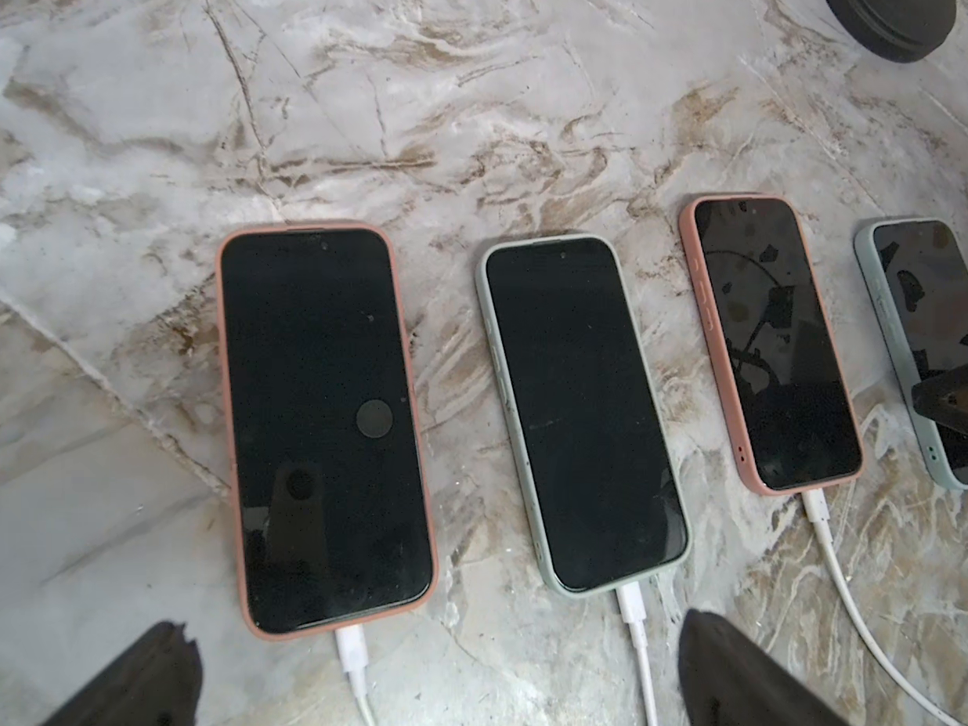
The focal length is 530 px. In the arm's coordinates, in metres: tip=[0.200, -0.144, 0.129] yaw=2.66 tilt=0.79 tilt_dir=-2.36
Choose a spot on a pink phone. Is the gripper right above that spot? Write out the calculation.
Pink phone: pixel (789, 413)
Spot straight below the gripper: (353, 572)
Error right in the image ≈ 0.217 m
Error up in the image ≈ 0.064 m
Image right, in the arm's axes = (cos(yaw), sin(yaw)) = (cos(2.66), sin(2.66)) = (-0.886, 0.463)
Image up, in the arm's axes = (-sin(yaw), cos(yaw)) = (-0.463, -0.886)
Move = error right * image right + error up * image up = 0.217 * (-0.886, 0.463) + 0.064 * (-0.463, -0.886) = (-0.222, 0.044) m
Goal = tip + move = (0.200, -0.144) + (-0.222, 0.044) = (-0.022, -0.100) m
Distance to move = sqrt((-0.222)^2 + 0.044^2) = 0.226 m
Lined up (within 0.02 m)? 0.226 >= 0.02, so no
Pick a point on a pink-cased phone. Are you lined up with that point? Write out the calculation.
Pink-cased phone: pixel (753, 481)
Spot straight below the gripper: (353, 572)
Error right in the image ≈ 0.192 m
Error up in the image ≈ 0.033 m
Image right, in the arm's axes = (cos(yaw), sin(yaw)) = (cos(2.66), sin(2.66)) = (-0.886, 0.463)
Image up, in the arm's axes = (-sin(yaw), cos(yaw)) = (-0.463, -0.886)
Move = error right * image right + error up * image up = 0.192 * (-0.886, 0.463) + 0.033 * (-0.463, -0.886) = (-0.185, 0.060) m
Goal = tip + move = (0.200, -0.144) + (-0.185, 0.060) = (0.015, -0.084) m
Distance to move = sqrt((-0.185)^2 + 0.060^2) = 0.194 m
Lined up (within 0.02 m)? 0.194 >= 0.02, so no
